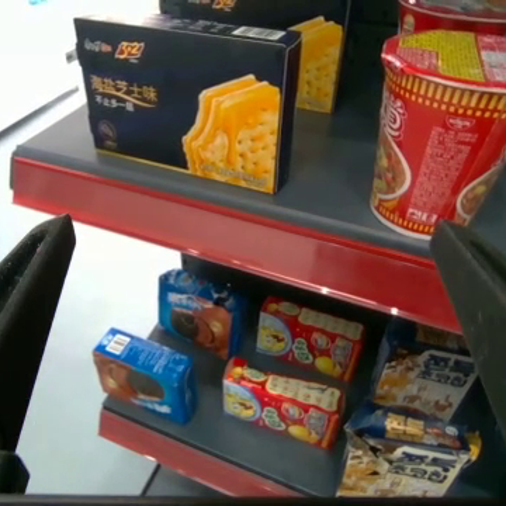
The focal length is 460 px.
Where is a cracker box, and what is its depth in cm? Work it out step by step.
Position in the image: (189, 99)
Edges: (85, 88), (294, 113)
Size in the image = √((294 - 85)² + (113 - 88)²) = 210 px
Physical size ≈ 14.1 cm
Depth = focal length · physical size / size in the image = 460 · 14.1 / 210 = 30.9 cm
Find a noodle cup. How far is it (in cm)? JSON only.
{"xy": [461, 127], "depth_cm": 22.0}
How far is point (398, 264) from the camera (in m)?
0.270
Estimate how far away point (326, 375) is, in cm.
62.3
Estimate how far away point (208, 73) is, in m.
0.267
